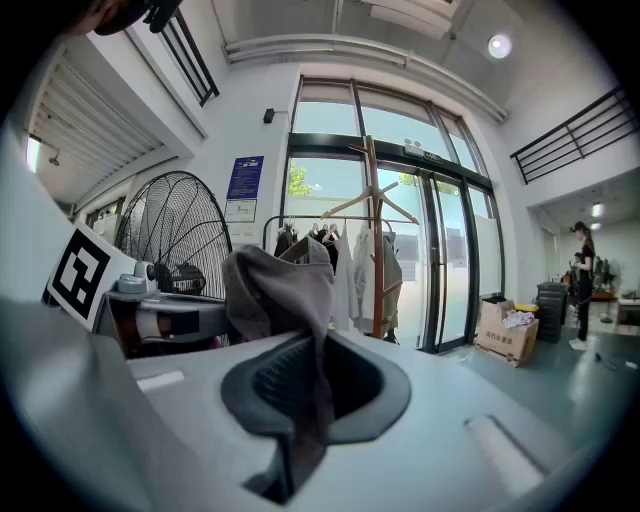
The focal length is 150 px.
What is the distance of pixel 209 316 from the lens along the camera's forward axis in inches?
4.15

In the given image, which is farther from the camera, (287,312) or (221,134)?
(221,134)

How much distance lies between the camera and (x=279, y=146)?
1.218 meters

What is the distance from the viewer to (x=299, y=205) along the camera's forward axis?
1.516 m

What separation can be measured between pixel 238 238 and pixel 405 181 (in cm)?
194.4

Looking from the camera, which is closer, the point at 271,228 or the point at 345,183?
the point at 271,228

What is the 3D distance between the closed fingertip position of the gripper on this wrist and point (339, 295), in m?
0.781

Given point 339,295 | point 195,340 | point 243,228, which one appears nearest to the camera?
point 195,340

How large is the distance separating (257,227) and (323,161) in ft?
3.692

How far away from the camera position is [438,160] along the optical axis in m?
1.555

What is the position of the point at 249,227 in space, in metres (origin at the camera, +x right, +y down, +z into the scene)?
(-0.579, -0.239, 1.141)

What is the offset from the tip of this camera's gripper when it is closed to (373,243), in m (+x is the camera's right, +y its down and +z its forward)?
(0.339, -0.139, 0.824)

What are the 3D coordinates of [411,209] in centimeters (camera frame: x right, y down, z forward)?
(106.1, -56.1, 158.2)

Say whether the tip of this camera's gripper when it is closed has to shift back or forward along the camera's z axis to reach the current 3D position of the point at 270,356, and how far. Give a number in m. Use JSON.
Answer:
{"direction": "back", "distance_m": 0.042}

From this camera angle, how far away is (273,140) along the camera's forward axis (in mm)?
1221

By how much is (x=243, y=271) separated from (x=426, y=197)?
2.121 metres

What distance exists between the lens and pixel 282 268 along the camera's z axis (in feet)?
0.367

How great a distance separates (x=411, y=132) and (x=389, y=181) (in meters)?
1.056

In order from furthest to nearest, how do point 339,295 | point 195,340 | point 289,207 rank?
point 289,207, point 339,295, point 195,340

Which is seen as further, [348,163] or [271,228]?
[348,163]

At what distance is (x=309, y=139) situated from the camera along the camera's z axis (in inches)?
58.68

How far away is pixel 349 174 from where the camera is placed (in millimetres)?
1606

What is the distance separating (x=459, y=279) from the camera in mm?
1513

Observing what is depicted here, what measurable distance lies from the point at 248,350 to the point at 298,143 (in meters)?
1.964

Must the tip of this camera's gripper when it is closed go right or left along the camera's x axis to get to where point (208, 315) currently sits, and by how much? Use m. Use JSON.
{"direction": "left", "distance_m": 0.088}

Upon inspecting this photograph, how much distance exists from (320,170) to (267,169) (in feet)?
2.116

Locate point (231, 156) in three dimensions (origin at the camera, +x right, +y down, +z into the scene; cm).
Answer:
(-87.4, -98.0, 118.4)
